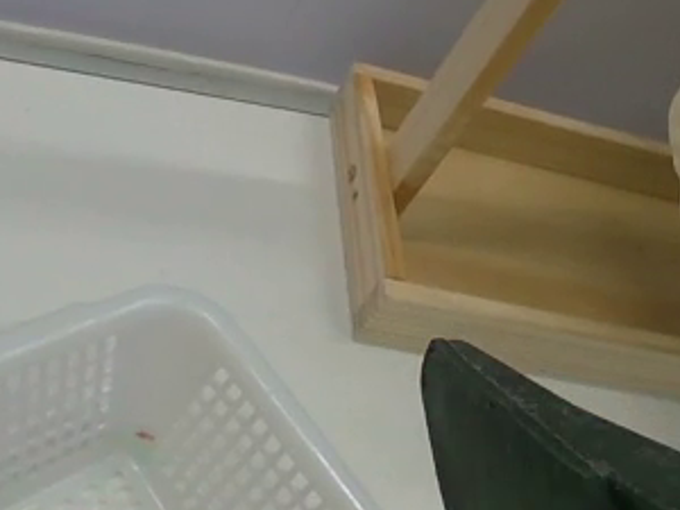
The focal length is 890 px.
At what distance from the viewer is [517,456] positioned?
110 mm

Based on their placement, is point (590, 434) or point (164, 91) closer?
point (590, 434)

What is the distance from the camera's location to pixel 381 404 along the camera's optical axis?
566 millimetres

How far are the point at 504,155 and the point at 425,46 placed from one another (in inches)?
4.48

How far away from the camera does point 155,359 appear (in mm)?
427

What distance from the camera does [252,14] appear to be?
687mm

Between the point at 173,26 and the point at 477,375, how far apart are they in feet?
1.985

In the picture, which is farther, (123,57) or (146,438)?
(123,57)

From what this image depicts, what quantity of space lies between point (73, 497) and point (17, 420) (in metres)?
0.071

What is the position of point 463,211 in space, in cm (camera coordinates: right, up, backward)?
(9.3, 3.3, -70.8)

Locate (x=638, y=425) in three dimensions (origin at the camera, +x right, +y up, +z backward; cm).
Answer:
(20.5, -11.8, -64.9)

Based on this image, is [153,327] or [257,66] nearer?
[153,327]

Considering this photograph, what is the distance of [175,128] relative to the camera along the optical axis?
25.51 inches

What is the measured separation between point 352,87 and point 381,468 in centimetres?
30.5

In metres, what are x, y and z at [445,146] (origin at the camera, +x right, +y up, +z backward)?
(0.067, 0.071, -0.596)

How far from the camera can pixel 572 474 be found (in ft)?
0.308

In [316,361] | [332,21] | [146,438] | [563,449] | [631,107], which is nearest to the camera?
[563,449]

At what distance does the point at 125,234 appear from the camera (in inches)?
22.21

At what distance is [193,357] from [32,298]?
138 mm

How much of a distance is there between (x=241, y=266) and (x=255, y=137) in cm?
13.1

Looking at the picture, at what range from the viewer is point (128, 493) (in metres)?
0.455

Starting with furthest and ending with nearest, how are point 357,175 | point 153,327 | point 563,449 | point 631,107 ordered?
1. point 631,107
2. point 357,175
3. point 153,327
4. point 563,449

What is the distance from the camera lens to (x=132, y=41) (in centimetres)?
68.1
